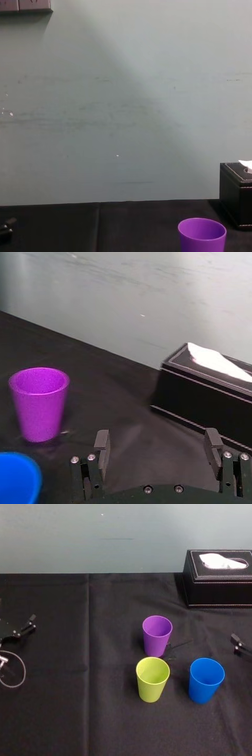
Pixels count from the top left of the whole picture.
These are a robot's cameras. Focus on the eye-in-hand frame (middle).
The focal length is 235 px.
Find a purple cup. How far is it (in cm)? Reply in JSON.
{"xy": [40, 402], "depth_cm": 26.4}
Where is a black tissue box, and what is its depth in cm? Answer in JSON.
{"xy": [235, 402], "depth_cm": 33.0}
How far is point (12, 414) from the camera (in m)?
0.34
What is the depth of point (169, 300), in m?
0.75
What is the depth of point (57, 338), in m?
0.61
